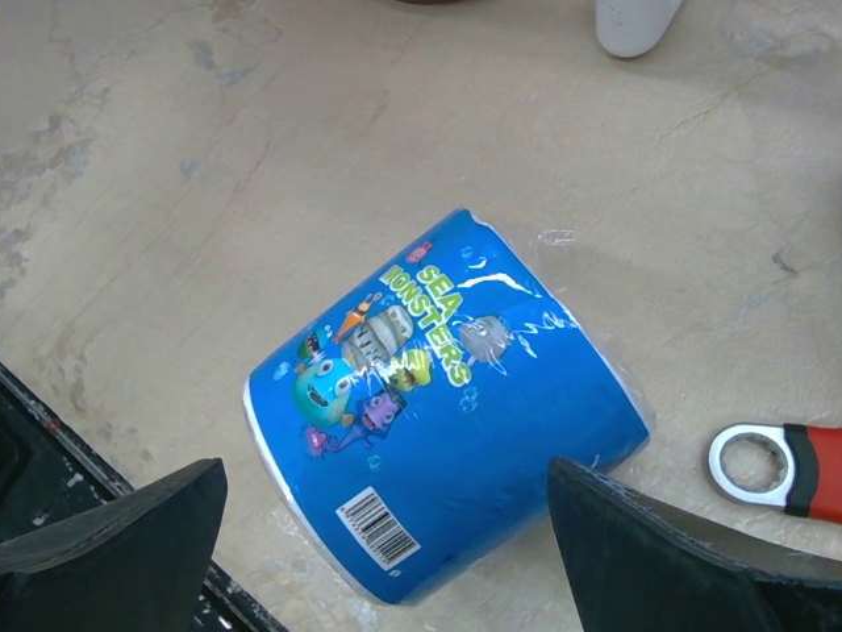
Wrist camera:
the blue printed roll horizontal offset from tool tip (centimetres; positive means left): -1.8
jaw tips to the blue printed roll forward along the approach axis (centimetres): 2.8
